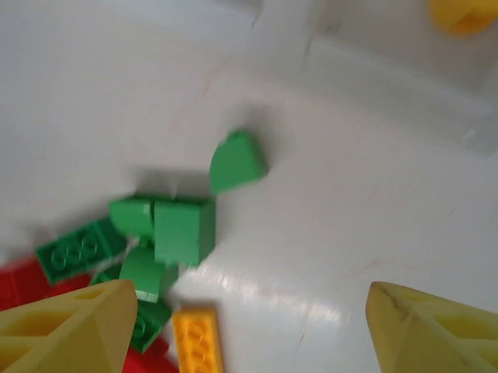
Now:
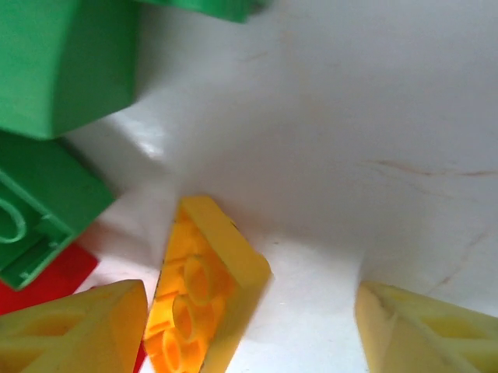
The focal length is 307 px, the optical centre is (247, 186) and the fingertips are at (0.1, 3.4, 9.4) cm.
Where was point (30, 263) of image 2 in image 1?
[145, 340]
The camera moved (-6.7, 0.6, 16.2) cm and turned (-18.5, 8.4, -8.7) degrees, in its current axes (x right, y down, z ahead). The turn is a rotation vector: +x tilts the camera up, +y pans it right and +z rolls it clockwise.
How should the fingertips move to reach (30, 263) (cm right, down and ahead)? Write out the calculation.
In image 1: (145, 340)
Lens distortion: small
Without the rotation = (145, 340) rotated by (18.5, -8.4, 8.7) degrees = (90, 216)
Parallax in x = 90 - 30 = 60 px
Pixels from centre = 90 - 247 = -157 px
Depth = (focal length * move right - pixels from centre * move ahead) / parallax = (307 * (-6.7) - (-157) * 16.2) / 60 = (-2056.9 - (-2543.4)) / 60 = 486.5 / 60 = 8.1 cm
Right of the camera = (x - centre x) * depth / focal length = (30 - 247) * 8.1 / 307 = -5.7 cm
Down from the camera = (y - centre y) * depth / focal length = (263 - 186) * 8.1 / 307 = 2.0 cm
From the fingertips = (right, down, depth) - fingertips = (-5.7, 2.0, 8.1) - (0.1, 3.4, 9.4) = (-5.8, -1.4, -1.3) cm
Is that point where the fingertips would close? no
